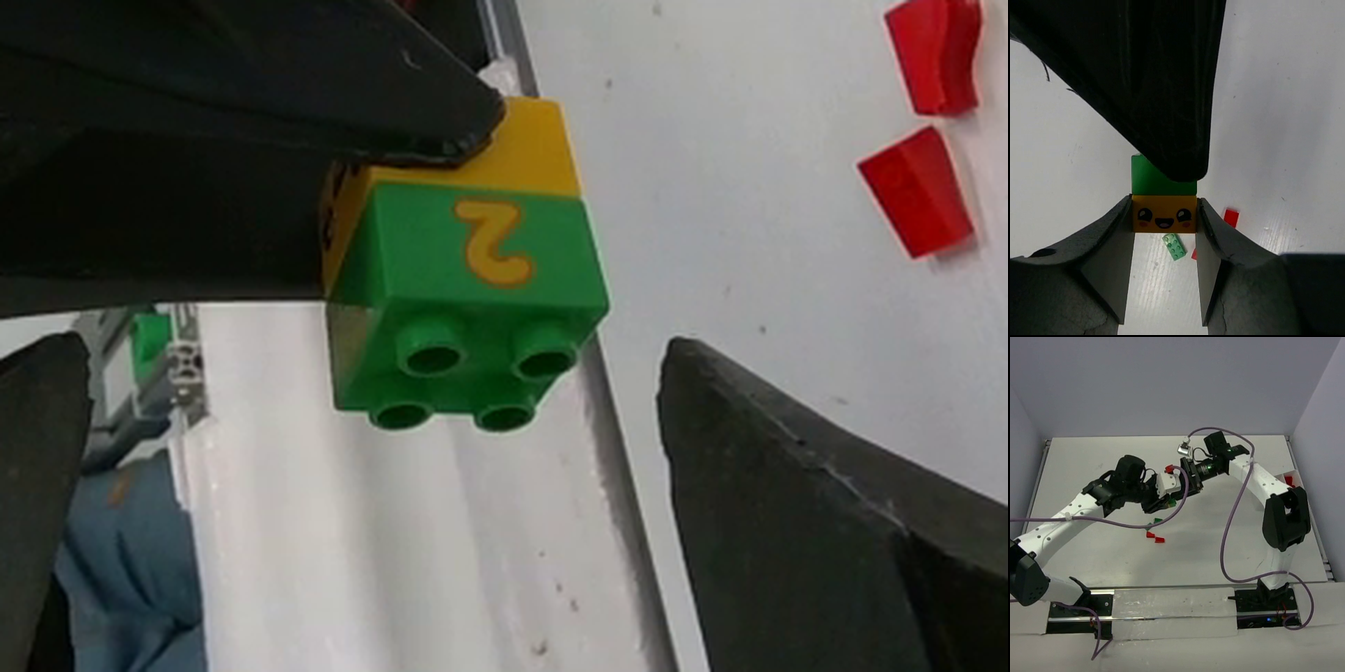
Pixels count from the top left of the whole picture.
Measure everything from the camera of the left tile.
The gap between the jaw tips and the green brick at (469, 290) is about 19 millimeters.
